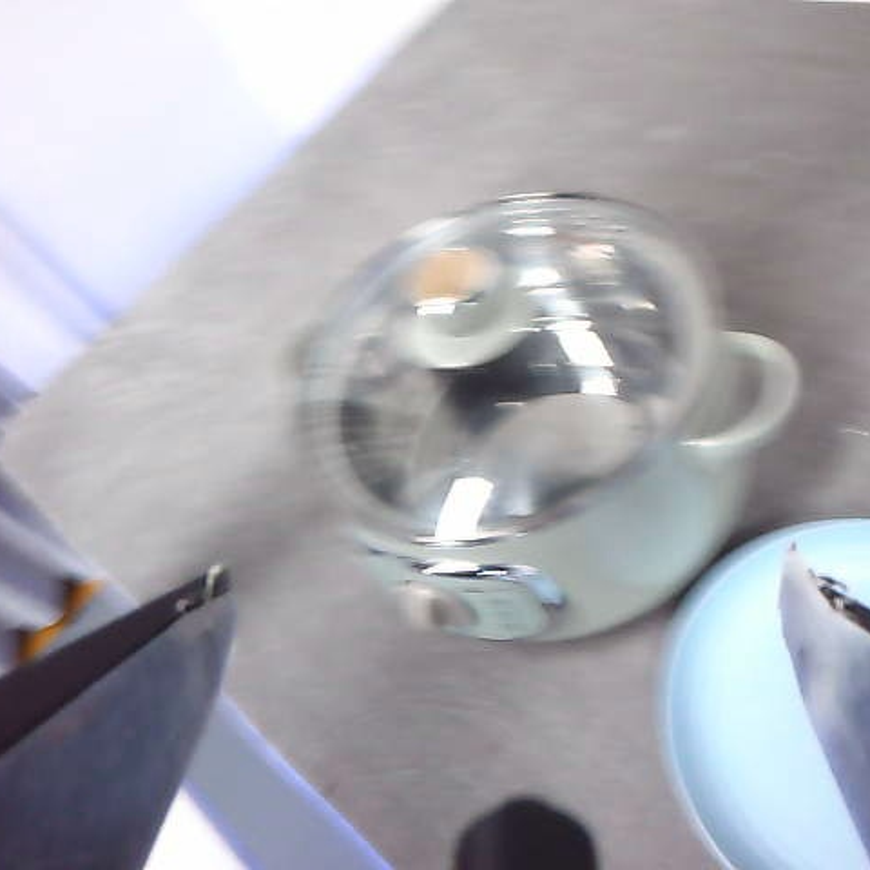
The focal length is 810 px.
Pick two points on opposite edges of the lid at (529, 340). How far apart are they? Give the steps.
True size ≈ 21.8 cm
Endpoints: (335, 475), (673, 242)
Size in pixels = √((673 − 335)² + (475 − 242)²) = 411 px
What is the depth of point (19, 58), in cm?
120.2
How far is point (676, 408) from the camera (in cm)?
38.3
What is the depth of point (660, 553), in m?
0.42
